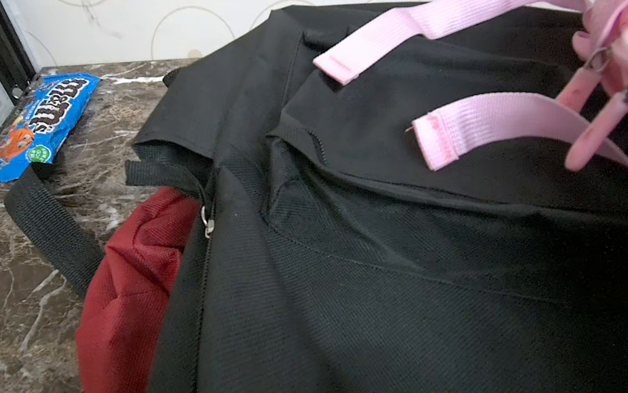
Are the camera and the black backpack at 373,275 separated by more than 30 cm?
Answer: No
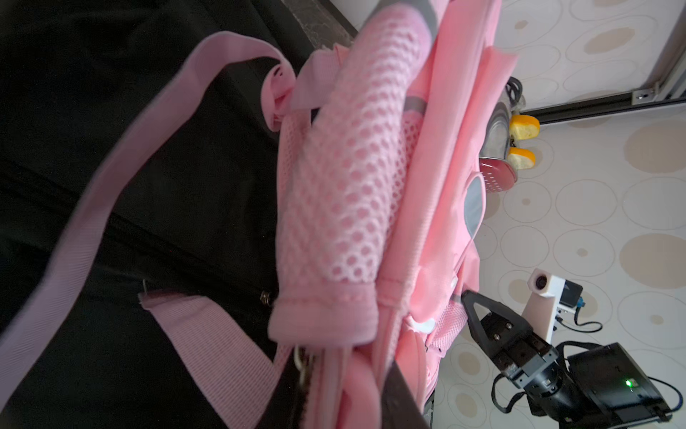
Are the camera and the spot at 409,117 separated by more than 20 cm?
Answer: No
